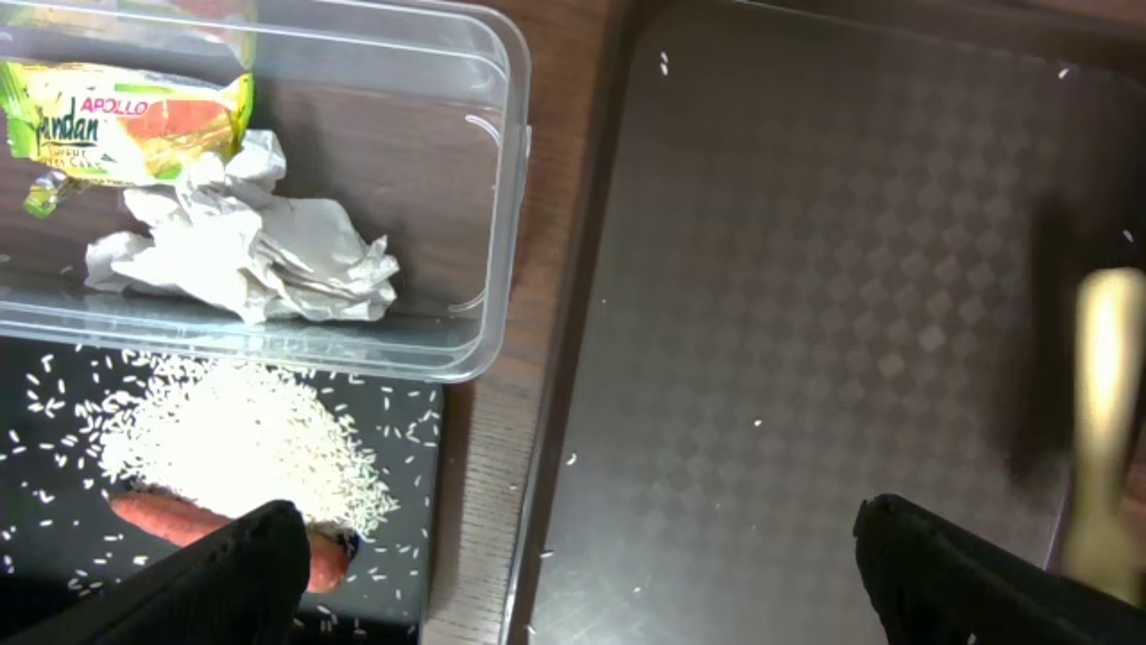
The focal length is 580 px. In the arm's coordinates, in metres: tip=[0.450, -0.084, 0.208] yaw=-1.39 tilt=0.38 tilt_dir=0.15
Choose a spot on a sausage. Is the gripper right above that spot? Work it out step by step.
Sausage: at (162, 516)
Going straight down, the gripper lands at: (570, 356)
Gap right in the picture ≈ -0.218 m
Gap up in the picture ≈ -0.088 m
Picture right, in the arm's axes = (cos(yaw), sin(yaw)) = (cos(-1.39), sin(-1.39)) = (0.180, -0.984)
Picture up, in the arm's axes = (-sin(yaw), cos(yaw)) = (0.984, 0.180)
Move = gap right × picture right + gap up × picture up = -0.218 × (0.180, -0.984) + (-0.088) × (0.984, 0.180) = (-0.126, 0.199) m
New position = tip + move = (0.450, -0.084) + (-0.126, 0.199) = (0.324, 0.115) m
Length of the move = √((-0.126)² + 0.199²) = 0.236 m
Lined up (within 0.02 m)? 0.236 ≥ 0.02, so no
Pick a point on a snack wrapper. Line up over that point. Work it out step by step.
Snack wrapper: at (113, 124)
Going straight down, the gripper lands at: (570, 356)
Gap right in the picture ≈ -0.220 m
Gap up in the picture ≈ 0.113 m
Picture right, in the arm's axes = (cos(yaw), sin(yaw)) = (cos(-1.39), sin(-1.39)) = (0.180, -0.984)
Picture up, in the arm's axes = (-sin(yaw), cos(yaw)) = (0.984, 0.180)
Move = gap right × picture right + gap up × picture up = -0.220 × (0.180, -0.984) + 0.113 × (0.984, 0.180) = (0.072, 0.237) m
New position = tip + move = (0.450, -0.084) + (0.072, 0.237) = (0.522, 0.153) m
Length of the move = √(0.072² + 0.237²) = 0.248 m
Lined up to begin with (within 0.02 m)? 0.248 ≥ 0.02, so no
